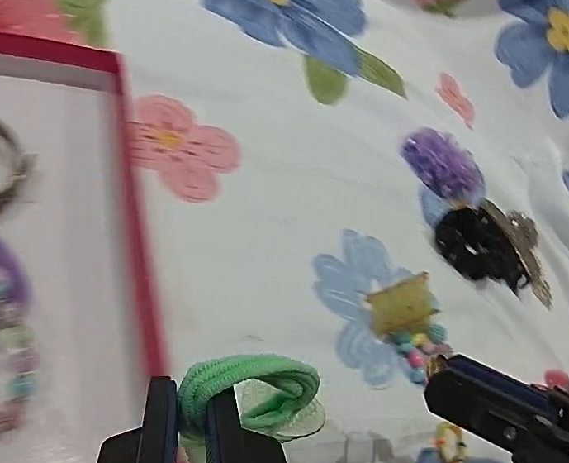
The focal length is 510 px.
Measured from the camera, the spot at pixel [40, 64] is 10.5 in away.
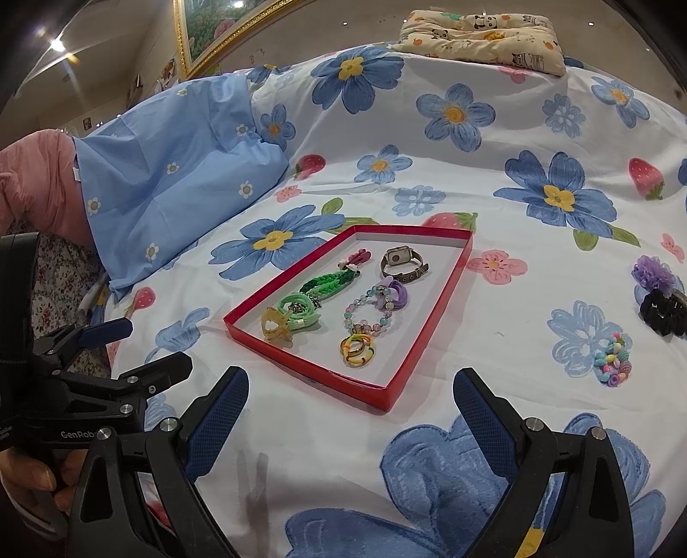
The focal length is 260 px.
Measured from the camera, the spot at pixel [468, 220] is 15.7 in away.
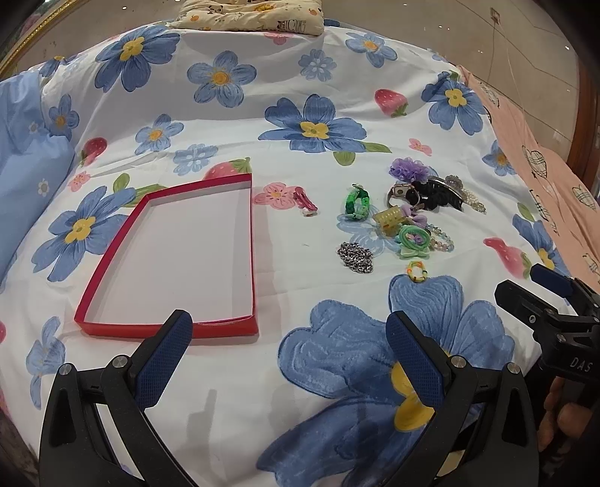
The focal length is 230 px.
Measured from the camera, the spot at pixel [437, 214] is 12.8 in away.
